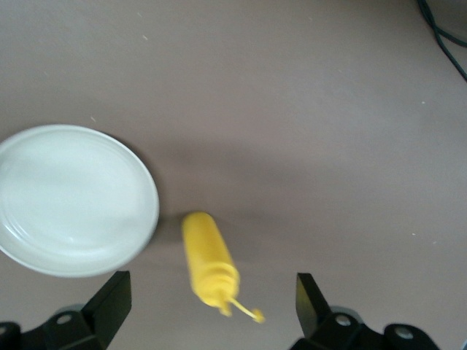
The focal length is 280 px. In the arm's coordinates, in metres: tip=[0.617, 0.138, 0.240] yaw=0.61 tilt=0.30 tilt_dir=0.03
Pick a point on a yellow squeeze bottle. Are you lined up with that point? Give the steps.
Yellow squeeze bottle: at (214, 275)
Going straight down, the gripper lands at: (181, 173)
Gap right in the picture ~ 0.017 m
Gap up in the picture ~ -0.070 m
Picture right, in the arm's axes = (cos(yaw), sin(yaw)) = (cos(0.61), sin(0.61)) = (0.820, 0.573)
Picture up, in the arm's axes = (-sin(yaw), cos(yaw)) = (-0.573, 0.820)
Move = gap right * picture right + gap up * picture up = 0.017 * (0.820, 0.573) + (-0.070) * (-0.573, 0.820) = (0.054, -0.048) m
Target = tip + move = (0.617, 0.138) + (0.054, -0.048) = (0.671, 0.090) m
Length of the move = sqrt(0.054**2 + (-0.048)**2) = 0.072 m
Lined up (within 0.02 m)? 0.072 >= 0.02, so no
